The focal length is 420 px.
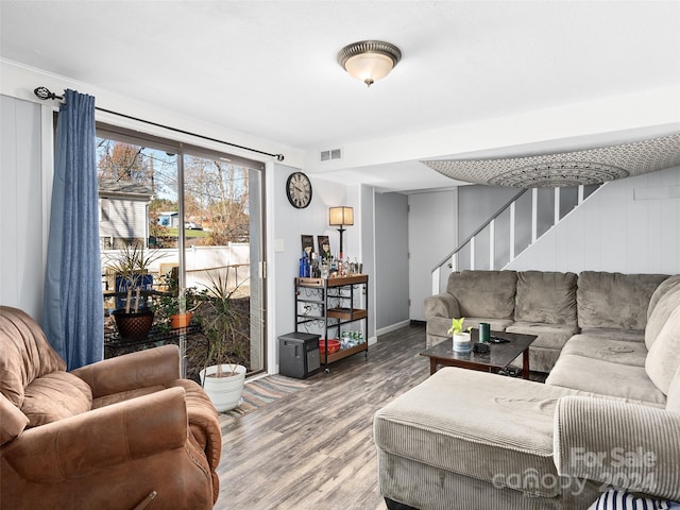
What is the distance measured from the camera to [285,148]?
14.4ft

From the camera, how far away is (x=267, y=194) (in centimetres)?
421

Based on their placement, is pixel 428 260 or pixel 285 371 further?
pixel 428 260

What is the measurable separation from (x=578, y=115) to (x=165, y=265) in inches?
134

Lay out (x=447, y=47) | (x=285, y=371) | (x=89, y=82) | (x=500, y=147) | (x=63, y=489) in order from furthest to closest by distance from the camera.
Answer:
(x=285, y=371)
(x=500, y=147)
(x=89, y=82)
(x=447, y=47)
(x=63, y=489)

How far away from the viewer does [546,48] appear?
2.28m

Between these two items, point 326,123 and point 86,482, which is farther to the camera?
point 326,123

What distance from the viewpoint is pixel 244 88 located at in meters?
2.83

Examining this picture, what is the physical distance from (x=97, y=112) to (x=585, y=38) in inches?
117

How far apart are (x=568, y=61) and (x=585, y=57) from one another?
85 mm

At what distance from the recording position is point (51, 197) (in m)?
2.53

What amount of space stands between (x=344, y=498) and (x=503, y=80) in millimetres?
2646

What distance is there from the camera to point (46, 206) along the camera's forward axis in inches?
100

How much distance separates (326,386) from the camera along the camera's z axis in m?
3.80

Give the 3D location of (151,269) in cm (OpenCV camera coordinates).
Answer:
(-146, 11, 324)

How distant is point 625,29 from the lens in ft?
6.85

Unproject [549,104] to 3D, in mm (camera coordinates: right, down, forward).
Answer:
(1590, -1139, 3182)

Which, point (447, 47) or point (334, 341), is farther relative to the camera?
point (334, 341)

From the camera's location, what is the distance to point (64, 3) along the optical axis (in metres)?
1.85

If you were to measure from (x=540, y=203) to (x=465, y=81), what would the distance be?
3138 millimetres

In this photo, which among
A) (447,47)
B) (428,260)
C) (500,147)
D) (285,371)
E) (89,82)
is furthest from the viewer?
(428,260)

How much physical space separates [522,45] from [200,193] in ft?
8.78

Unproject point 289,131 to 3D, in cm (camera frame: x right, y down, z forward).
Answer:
(-46, -113, 385)
